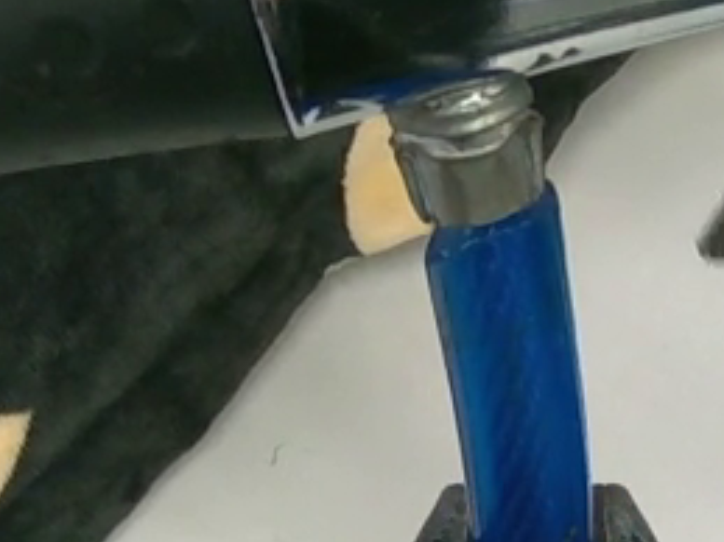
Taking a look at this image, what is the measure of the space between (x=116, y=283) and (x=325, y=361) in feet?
0.359

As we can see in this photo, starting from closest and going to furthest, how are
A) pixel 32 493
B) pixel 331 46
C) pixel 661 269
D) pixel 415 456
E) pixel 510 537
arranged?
pixel 331 46, pixel 510 537, pixel 32 493, pixel 415 456, pixel 661 269

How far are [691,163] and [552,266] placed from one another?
0.450 metres

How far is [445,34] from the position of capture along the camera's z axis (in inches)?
2.84

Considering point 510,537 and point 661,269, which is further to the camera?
point 661,269

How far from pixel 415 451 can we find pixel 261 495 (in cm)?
6.0

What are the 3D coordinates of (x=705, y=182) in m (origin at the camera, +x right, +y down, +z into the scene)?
(0.164, -0.043, 0.508)

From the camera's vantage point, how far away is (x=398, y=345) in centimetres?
45.6

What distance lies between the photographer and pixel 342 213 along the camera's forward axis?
436 mm

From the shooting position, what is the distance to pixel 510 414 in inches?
3.74

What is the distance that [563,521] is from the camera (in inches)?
3.91

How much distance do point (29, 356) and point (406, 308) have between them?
16.5 centimetres

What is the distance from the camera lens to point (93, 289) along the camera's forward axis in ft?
1.194

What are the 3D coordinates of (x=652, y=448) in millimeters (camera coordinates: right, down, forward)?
(116, 71, 422)

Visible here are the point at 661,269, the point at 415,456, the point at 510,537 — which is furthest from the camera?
the point at 661,269

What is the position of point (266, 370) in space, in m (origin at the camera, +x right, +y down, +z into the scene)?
(-0.037, 0.040, 0.450)

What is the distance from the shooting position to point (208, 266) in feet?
1.295

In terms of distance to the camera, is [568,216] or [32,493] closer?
[32,493]

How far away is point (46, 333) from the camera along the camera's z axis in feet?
1.170

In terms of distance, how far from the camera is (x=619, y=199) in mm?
502

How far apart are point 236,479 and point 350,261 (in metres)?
0.111

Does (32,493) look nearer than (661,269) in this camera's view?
Yes

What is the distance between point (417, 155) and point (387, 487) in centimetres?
34.5
